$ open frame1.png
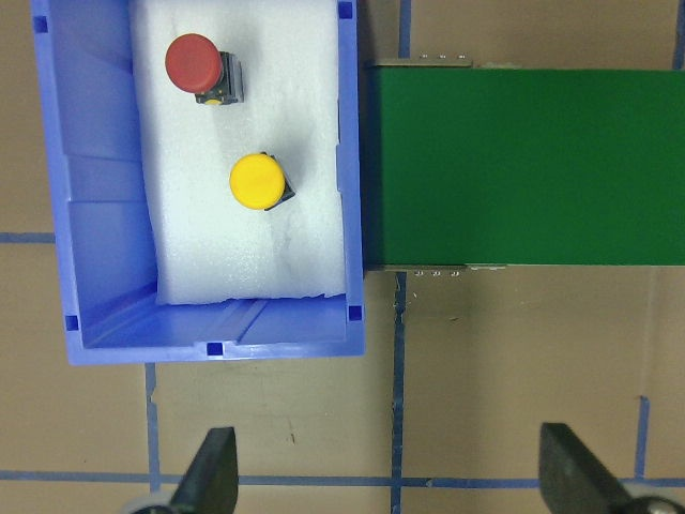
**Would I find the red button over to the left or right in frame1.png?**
Left.

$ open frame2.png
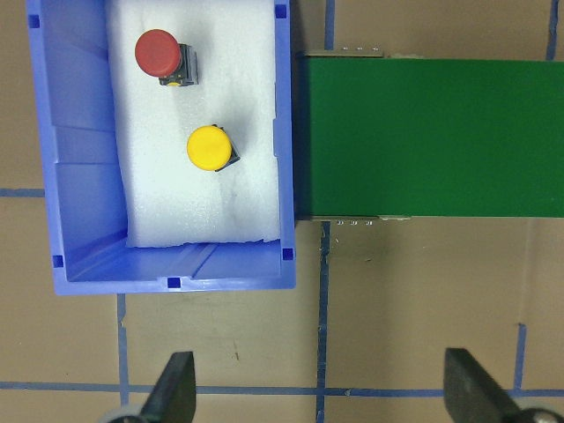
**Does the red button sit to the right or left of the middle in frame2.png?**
Left.

